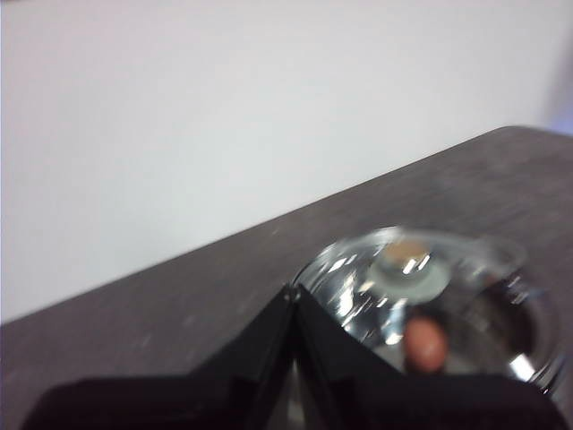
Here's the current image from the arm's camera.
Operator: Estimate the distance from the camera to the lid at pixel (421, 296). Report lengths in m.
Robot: 0.340 metres.
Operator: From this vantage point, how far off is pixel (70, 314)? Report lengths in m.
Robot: 0.670 metres.
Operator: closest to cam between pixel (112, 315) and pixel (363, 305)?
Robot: Pixel (363, 305).
